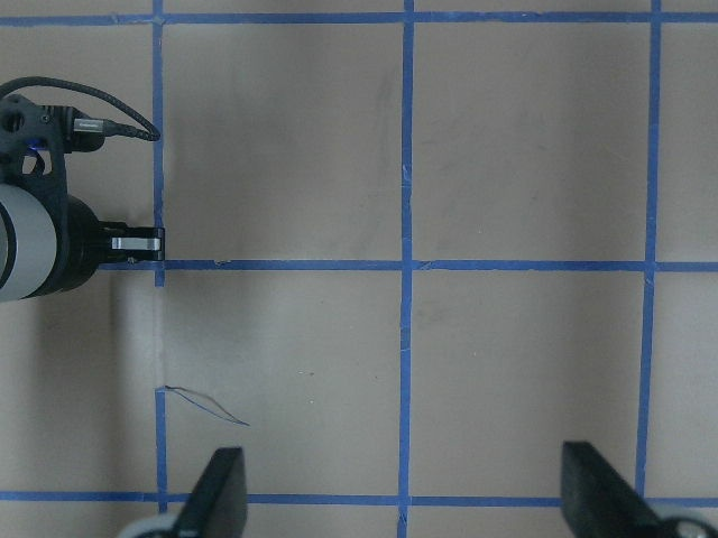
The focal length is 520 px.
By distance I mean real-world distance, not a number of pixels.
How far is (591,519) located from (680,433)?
19.20 inches

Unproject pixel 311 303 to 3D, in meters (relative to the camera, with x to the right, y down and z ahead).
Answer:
(-0.050, 0.034, 0.519)

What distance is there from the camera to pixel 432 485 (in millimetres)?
529

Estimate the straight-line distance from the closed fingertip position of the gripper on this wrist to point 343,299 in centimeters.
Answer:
36.0

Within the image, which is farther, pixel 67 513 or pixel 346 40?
pixel 67 513

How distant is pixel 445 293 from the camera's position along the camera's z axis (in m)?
0.517

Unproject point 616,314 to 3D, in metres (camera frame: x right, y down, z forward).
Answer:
(0.252, 0.045, 0.516)

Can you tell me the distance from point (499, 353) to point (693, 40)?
355 mm

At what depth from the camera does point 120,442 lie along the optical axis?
53.0 cm

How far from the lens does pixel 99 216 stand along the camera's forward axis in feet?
1.696

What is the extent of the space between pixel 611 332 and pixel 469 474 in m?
0.201

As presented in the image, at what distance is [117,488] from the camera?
53.3cm

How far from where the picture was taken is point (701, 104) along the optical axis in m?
0.501

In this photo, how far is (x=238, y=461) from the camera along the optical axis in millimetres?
140

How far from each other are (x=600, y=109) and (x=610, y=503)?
1.552 ft

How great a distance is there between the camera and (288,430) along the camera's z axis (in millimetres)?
527

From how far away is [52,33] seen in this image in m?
0.506

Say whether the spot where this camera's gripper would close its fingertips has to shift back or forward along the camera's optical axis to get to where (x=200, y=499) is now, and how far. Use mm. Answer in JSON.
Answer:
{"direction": "back", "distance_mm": 43}

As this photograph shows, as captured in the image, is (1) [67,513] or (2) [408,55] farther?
(1) [67,513]

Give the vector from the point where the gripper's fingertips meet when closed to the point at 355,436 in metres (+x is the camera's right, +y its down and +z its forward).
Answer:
(-0.018, 0.112, 0.367)

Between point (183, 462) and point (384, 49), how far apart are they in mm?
457

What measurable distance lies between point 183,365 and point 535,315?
355 millimetres

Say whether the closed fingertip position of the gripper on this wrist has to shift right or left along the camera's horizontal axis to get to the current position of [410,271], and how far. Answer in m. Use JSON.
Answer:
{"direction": "right", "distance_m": 0.036}

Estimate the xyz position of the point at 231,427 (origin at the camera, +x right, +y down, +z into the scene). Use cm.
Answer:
(-13.1, 16.1, 52.8)
